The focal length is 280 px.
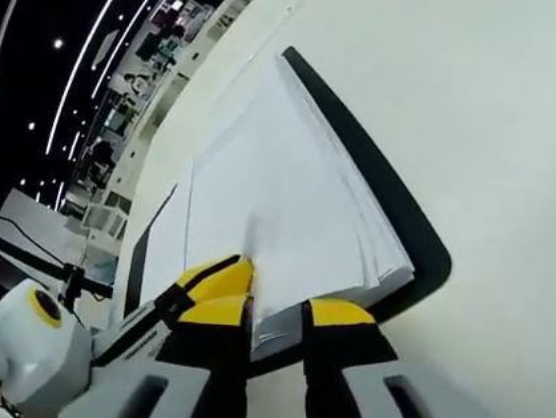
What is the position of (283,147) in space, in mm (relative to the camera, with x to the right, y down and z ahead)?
(4, -44, 199)

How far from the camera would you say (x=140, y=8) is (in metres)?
4.331

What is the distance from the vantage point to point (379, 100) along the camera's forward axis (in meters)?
0.159

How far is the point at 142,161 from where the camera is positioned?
96.91 inches

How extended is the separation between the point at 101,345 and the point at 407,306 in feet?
0.610

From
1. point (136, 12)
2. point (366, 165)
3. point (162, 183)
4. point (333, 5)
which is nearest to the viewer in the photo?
point (366, 165)

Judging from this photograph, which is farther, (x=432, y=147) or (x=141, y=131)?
(x=141, y=131)

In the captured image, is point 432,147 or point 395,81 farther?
point 395,81

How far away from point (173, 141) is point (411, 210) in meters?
0.631

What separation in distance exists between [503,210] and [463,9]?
14.0 cm

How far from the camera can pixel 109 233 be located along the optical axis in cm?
302.6

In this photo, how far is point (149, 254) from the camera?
0.411 meters

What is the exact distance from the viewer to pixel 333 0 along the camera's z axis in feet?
0.902

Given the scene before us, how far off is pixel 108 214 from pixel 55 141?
124.79 inches

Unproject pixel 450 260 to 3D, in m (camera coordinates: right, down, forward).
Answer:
(0.068, 0.022, 0.096)

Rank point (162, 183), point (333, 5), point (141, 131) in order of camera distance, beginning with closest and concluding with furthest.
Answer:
point (333, 5) < point (162, 183) < point (141, 131)

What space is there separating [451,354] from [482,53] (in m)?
0.147

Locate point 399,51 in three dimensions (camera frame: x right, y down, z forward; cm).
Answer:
(8.6, -10.6, 15.9)

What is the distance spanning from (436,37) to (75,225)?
4294mm

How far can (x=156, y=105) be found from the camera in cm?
231.8

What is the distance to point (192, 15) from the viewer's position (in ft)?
12.030

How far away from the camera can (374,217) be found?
12.1 centimetres

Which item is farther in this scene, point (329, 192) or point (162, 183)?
point (162, 183)
